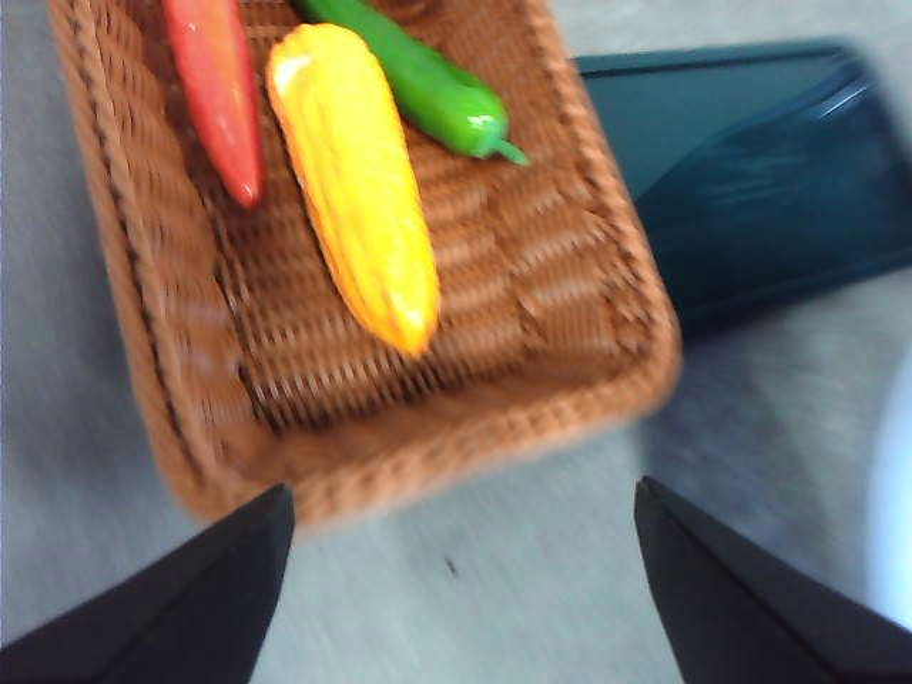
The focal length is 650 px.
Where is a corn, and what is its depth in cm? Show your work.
Location: (331, 99)
Edges: (308, 207), (413, 172)
Size in pixels = sqrt((413 - 308)**2 + (207 - 172)**2) = 111 px
Physical size ~ 4.5 cm
Distance from the camera = focal length * physical size / size in pixels = 650 * 4.5 / 111 = 26.4 cm
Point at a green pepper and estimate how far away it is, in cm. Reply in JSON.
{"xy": [442, 99], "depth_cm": 28.9}
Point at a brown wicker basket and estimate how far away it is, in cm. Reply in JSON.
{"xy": [261, 384], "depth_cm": 26.1}
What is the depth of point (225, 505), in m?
0.20
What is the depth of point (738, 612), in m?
0.08
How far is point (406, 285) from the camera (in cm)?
24.8
